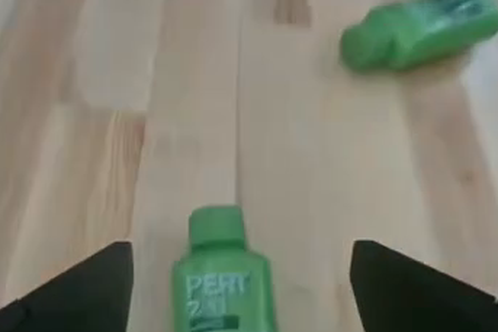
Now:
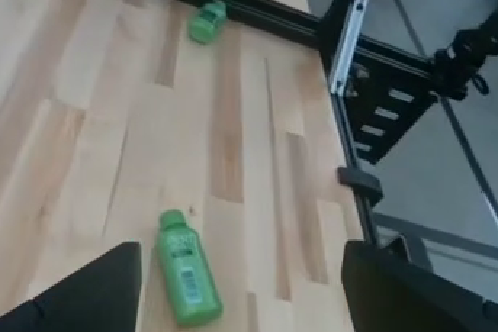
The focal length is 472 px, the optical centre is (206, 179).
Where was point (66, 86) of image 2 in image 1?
[98, 67]
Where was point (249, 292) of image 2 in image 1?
out of view
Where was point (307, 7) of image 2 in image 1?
out of view
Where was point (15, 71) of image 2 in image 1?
out of view
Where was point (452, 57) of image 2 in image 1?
out of view
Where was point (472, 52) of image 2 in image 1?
out of view
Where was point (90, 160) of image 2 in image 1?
[171, 250]
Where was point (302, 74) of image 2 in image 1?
out of view
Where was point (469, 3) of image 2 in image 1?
out of view
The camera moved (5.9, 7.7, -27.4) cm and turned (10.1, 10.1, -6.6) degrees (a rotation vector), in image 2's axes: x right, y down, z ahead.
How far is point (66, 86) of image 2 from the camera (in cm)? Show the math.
Match in image 1: (98, 67)
Lens distortion: small
With the camera's turn undone = (98, 67) rotated by (-10.1, -10.1, 6.6) degrees = (20, 132)
Disparity in x = 20 − 66 = -46 px
Pixels from centre = 20 − 206 = -186 px
Depth = (focal length × move right − pixels from centre × move ahead) / disparity = (472 × 5.9 − (-186) × (-27.4)) / (-46) = (2784.8 − 5096.4) / (-46) = -2311.6 / (-46) = 50.3 cm
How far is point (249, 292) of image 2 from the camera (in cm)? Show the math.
Match in image 1: out of view, so can't triangulate
Depth ≈ 42.1 cm
